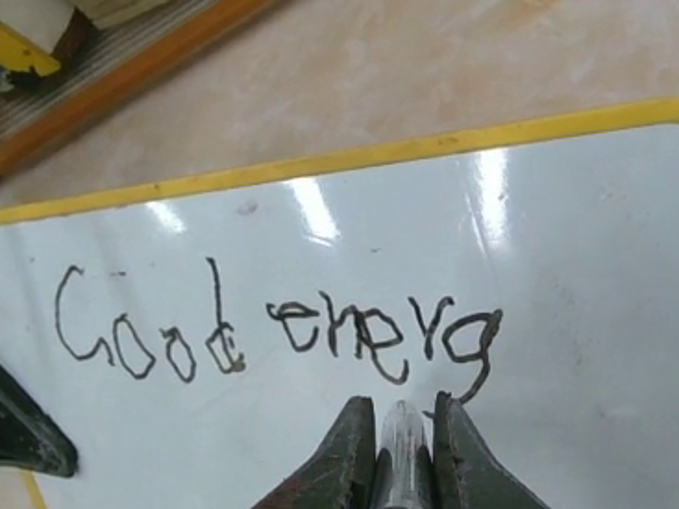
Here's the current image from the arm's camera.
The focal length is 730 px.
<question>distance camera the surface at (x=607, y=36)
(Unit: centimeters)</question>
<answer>37.4 cm from the camera.</answer>
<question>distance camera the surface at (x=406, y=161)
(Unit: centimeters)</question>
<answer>19.7 cm from the camera.</answer>
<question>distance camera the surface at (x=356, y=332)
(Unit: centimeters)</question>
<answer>21.8 cm from the camera.</answer>
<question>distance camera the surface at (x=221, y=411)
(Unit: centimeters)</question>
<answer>25.5 cm from the camera.</answer>
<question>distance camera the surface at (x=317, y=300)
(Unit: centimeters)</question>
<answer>22.1 cm from the camera.</answer>
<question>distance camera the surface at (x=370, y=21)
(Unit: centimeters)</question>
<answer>47.3 cm from the camera.</answer>
